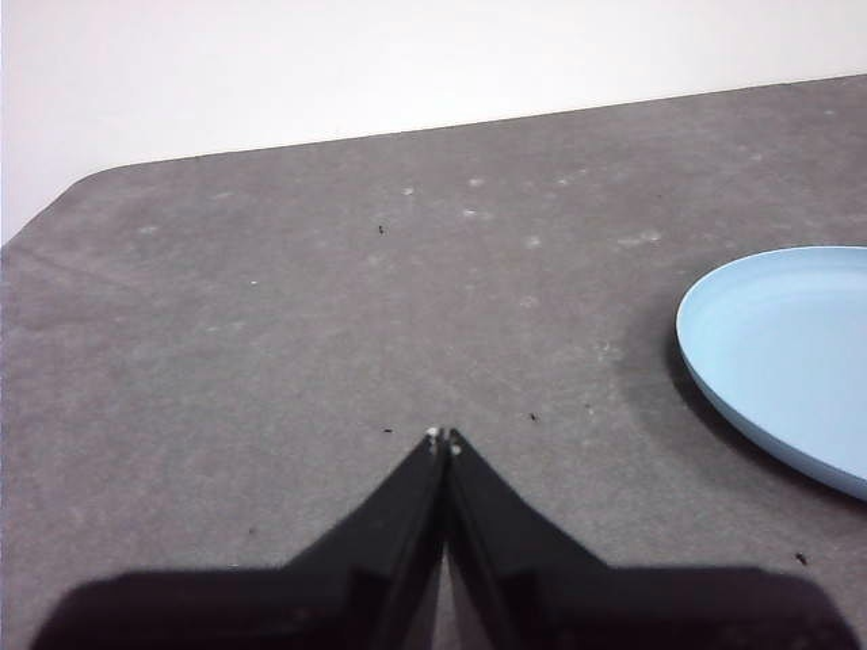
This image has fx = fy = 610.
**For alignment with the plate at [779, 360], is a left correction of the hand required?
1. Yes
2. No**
2

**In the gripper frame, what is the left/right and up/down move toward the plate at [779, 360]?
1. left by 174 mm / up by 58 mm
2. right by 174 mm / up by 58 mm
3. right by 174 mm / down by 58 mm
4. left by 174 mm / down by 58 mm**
3

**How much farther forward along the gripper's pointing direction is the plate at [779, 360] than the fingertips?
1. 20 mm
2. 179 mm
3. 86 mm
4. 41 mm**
2

